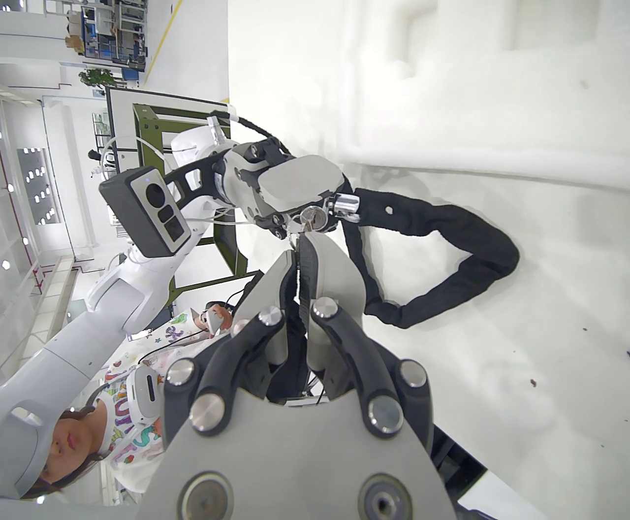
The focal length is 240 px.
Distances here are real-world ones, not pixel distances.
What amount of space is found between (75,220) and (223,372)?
7.114 meters

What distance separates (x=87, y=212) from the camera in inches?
198.74

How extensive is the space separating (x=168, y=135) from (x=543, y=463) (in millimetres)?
991

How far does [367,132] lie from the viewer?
0.724 feet

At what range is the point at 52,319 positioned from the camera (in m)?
4.366

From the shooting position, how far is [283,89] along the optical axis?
0.365 meters

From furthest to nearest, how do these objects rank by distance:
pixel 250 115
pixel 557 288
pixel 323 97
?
pixel 250 115
pixel 323 97
pixel 557 288

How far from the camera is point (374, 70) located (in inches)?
8.02

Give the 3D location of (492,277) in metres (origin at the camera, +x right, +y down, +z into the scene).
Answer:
(0.152, 0.020, 0.183)

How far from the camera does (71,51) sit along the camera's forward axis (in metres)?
4.176

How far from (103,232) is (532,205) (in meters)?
7.127

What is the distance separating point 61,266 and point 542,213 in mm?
7387

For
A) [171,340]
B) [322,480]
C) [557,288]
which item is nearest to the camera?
[322,480]

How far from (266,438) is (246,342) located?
0.030 metres

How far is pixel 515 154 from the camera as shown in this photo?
0.448 ft

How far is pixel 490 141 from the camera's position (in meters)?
0.147

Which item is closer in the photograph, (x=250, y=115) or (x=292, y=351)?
(x=250, y=115)

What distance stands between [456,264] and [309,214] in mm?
150

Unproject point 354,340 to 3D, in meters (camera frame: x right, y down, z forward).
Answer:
(0.015, 0.028, 0.075)

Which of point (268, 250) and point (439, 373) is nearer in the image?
point (439, 373)

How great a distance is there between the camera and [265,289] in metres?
0.103

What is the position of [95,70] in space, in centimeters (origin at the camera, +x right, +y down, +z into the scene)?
(-430.7, -375.0, 438.7)

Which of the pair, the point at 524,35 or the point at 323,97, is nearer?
the point at 524,35
